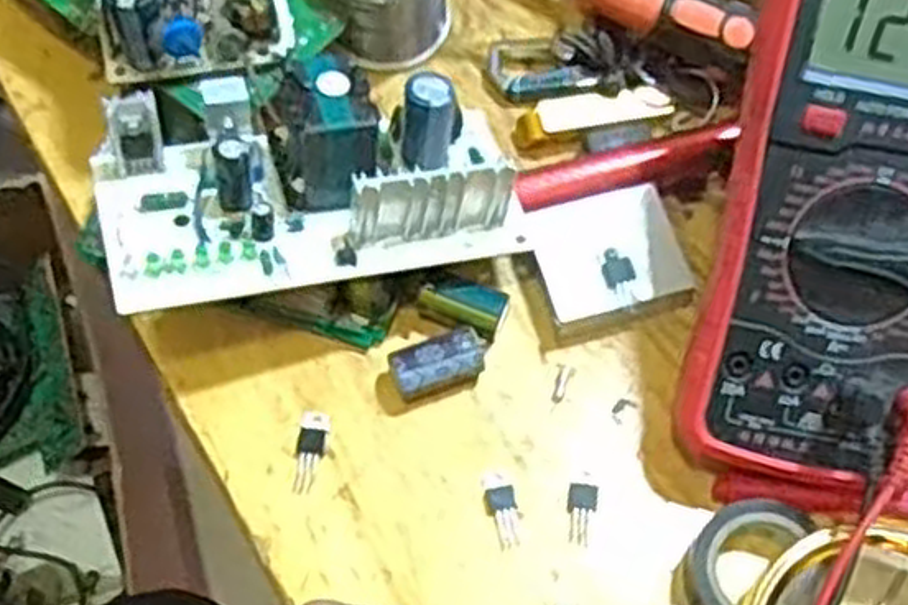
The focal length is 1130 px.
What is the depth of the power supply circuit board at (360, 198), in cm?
39.5
